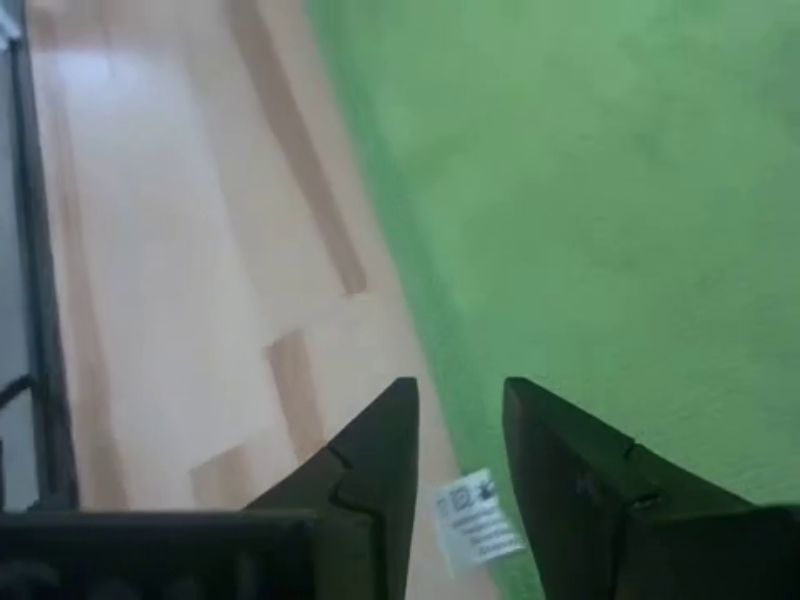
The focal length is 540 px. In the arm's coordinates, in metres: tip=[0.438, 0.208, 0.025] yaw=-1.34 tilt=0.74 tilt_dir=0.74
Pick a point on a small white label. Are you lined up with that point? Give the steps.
Small white label: at (477, 517)
Going straight down, the gripper lands at: (511, 409)
Offset right in the picture ≈ -0.011 m
Offset up in the picture ≈ -0.028 m
Picture right, in the arm's axes = (cos(yaw), sin(yaw)) = (cos(-1.34), sin(-1.34)) = (0.229, -0.973)
Picture up, in the arm's axes = (-sin(yaw), cos(yaw)) = (0.973, 0.229)
Move = offset right × picture right + offset up × picture up = -0.011 × (0.229, -0.973) + (-0.028) × (0.973, 0.229) = (-0.030, 0.004) m
Target = tip + move = (0.438, 0.208) + (-0.030, 0.004) = (0.408, 0.212) m
Length of the move = √((-0.030)² + 0.004²) = 0.030 m
Lined up (within 0.02 m)? 0.030 ≥ 0.02, so no
